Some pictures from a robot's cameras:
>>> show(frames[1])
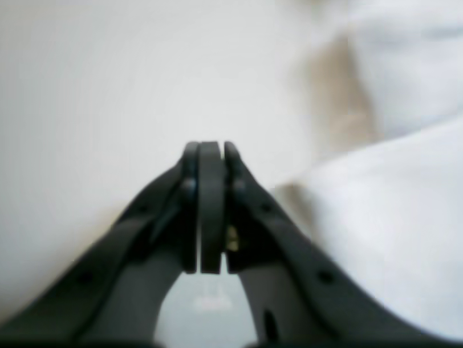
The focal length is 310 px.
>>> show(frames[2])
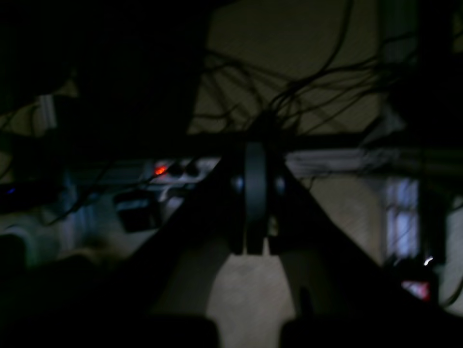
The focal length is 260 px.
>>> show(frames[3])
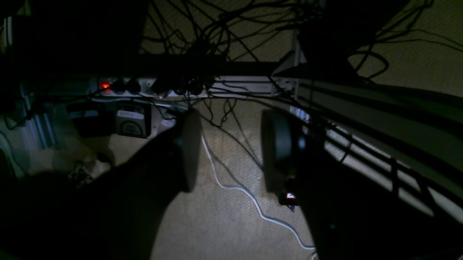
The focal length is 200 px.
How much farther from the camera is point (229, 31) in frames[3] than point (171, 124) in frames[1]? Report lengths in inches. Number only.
11.1
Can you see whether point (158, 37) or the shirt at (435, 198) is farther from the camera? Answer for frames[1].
point (158, 37)
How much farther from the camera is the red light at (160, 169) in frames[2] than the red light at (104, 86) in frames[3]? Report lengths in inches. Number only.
3.9
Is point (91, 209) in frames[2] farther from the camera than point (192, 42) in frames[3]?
Yes.
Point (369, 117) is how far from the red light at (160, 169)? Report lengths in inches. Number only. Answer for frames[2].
17.3
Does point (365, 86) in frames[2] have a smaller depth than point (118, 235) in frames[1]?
No.
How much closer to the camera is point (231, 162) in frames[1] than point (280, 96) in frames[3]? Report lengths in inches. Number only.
14.5
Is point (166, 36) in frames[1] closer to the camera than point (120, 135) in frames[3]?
Yes.
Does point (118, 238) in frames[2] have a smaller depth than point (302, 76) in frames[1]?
No.
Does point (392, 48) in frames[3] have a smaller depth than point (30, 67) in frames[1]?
No.
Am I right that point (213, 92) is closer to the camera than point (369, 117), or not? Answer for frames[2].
No.
